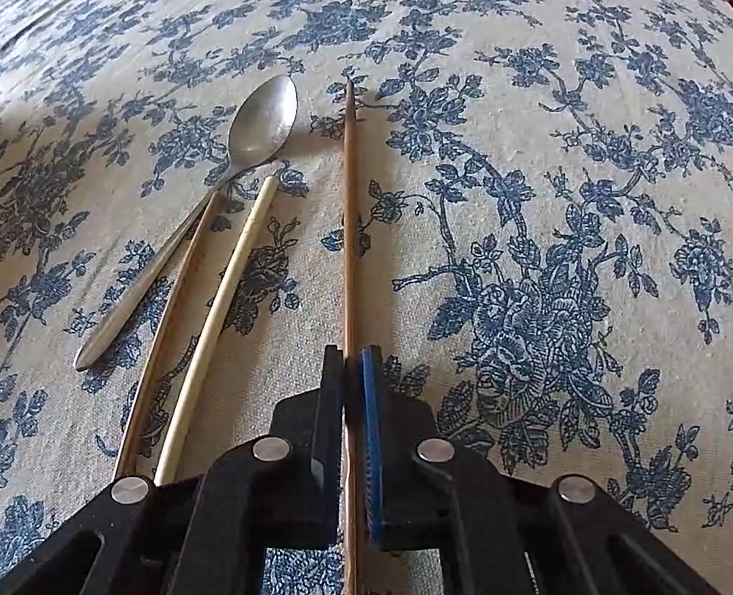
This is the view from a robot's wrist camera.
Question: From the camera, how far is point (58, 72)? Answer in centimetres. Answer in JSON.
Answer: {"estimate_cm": 23.4}

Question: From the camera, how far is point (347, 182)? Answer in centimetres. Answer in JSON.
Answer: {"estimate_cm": 16.4}

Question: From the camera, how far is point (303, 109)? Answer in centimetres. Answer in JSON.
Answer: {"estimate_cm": 19.1}

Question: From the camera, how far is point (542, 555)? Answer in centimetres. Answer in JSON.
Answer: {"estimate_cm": 6.7}

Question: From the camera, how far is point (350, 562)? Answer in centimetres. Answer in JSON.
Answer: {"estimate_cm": 10.4}

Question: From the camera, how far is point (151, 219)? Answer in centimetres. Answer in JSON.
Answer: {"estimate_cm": 16.4}

